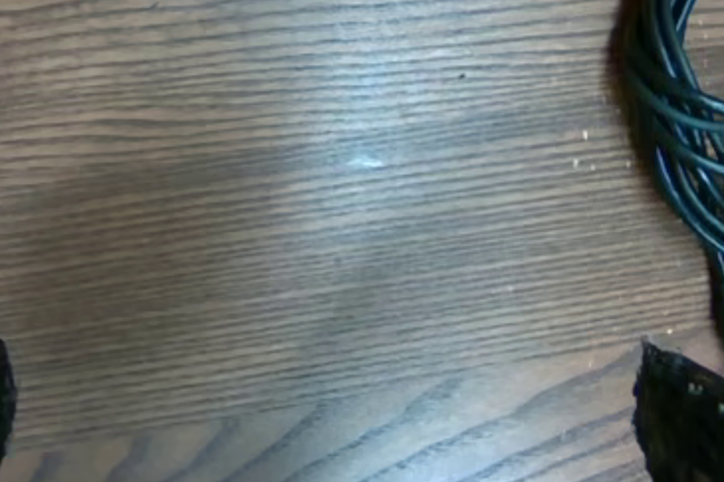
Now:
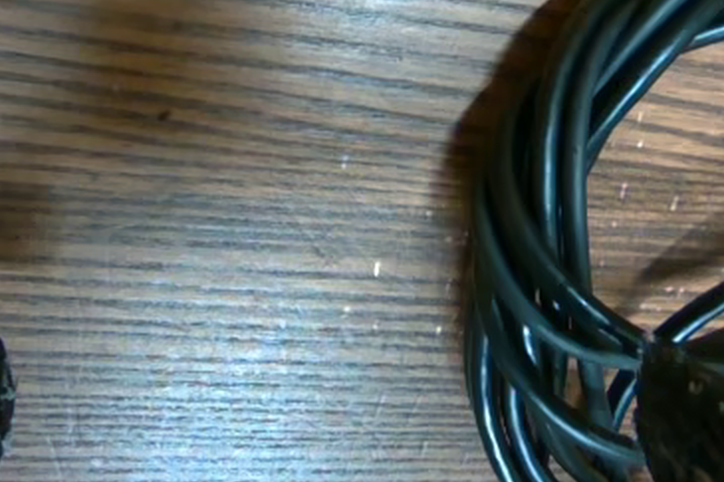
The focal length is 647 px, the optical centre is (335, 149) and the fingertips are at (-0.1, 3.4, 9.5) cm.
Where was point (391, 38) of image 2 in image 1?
[559, 14]
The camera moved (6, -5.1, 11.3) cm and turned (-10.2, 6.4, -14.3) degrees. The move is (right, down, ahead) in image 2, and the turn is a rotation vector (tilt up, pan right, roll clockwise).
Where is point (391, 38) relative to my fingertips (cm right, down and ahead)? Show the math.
Same point in image 1: (559, 14)
Lens distortion: small
Corrected for the turn = (559, 14) rotated by (10.2, -6.4, 14.3) degrees = (530, -51)
Disparity in x = 530 - 391 = 139 px
Pixels from centre = 530 - 335 = 195 px
Depth = (focal length · move right - pixels from centre · move ahead) / disparity = (647 · 6 - 195 · 11.3) / 139 = (3882 - 2203.5) / 139 = 1678.5 / 139 = 12.1 cm
Right of the camera = (x - centre x) · depth / focal length = (391 - 335) · 12.1 / 647 = 1.0 cm
Down from the camera = (y - centre y) · depth / focal length = (38 - 149) · 12.1 / 647 = -2.1 cm
Offset = (right, down, depth) - fingertips = (1.0, -2.1, 12.1) - (-0.1, 3.4, 9.5) = (1.1, -5.5, 2.6) cm
Between the fingers? no
